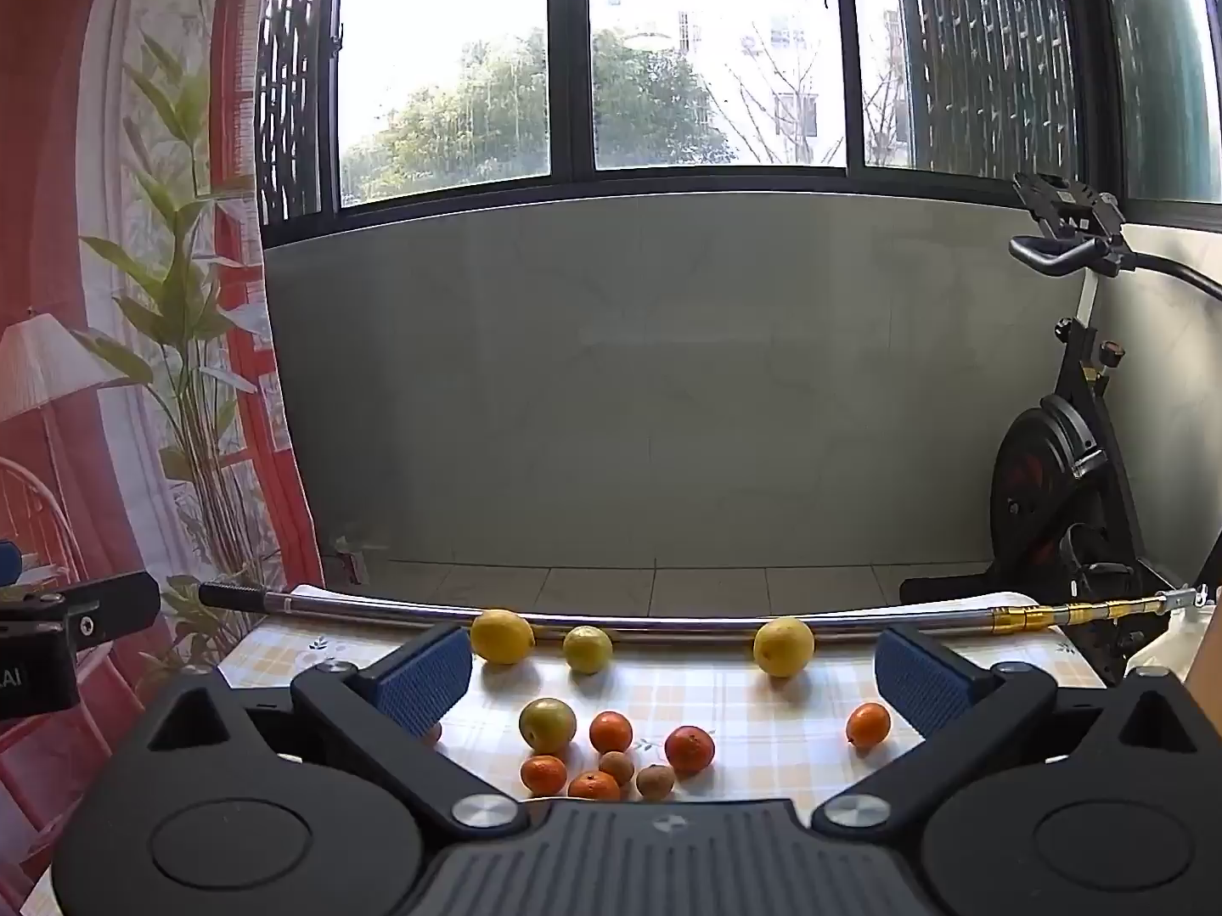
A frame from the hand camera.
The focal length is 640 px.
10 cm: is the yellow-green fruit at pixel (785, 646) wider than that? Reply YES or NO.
NO.
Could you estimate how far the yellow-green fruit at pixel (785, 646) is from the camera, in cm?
Depth: 55 cm.
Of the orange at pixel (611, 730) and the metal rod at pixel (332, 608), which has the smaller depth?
It looks like the orange is nearer.
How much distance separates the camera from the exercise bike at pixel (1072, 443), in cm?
Its depth is about 108 cm.
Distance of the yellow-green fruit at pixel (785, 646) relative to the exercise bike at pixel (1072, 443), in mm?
908 mm
